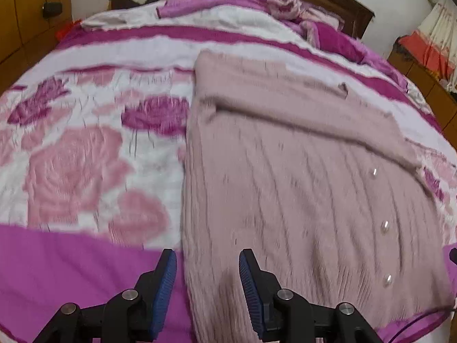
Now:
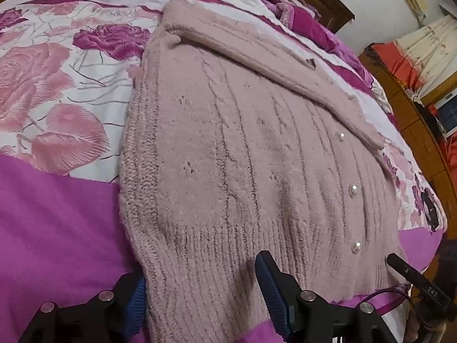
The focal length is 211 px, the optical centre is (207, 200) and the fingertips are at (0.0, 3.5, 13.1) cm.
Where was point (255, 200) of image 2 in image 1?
[288, 257]
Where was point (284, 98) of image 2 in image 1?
[316, 148]
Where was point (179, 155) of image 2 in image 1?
[226, 230]
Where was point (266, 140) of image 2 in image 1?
[299, 200]
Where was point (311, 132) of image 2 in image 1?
[343, 178]
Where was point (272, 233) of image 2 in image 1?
[303, 281]
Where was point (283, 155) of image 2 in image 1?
[314, 211]
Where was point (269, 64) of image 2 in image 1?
[300, 113]
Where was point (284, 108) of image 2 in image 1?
[316, 160]
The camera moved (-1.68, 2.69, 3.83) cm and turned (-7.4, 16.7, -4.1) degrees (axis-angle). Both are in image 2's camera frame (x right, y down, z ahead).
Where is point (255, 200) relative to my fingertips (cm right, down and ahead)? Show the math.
Match in image 1: (288, 257)
Lens distortion: too large to triangulate
Estimated depth ≈ 13.2 cm
Right of the camera = (x - centre x) · depth / focal length = (255 - 207) · 13.2 / 211 = 3.0 cm
Down from the camera = (y - centre y) · depth / focal length = (200 - 200) · 13.2 / 211 = 0.0 cm
Offset = (right, down, depth) - fingertips = (3.0, 0.0, 13.2) - (0.0, 3.5, 13.1) = (3.0, -3.5, 0.1) cm
Between the fingers? no
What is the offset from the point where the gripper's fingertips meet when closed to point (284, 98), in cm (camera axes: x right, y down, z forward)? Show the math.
Match in image 1: (316, 148)
Lens distortion: too large to triangulate
Estimated depth ≈ 19.7 cm
Right of the camera ≈ 8.2 cm
Down from the camera ≈ -11.0 cm
Offset = (right, down, depth) - fingertips = (8.2, -11.0, 19.7) - (0.0, 3.5, 13.1) = (8.2, -14.5, 6.6) cm
Between the fingers? no
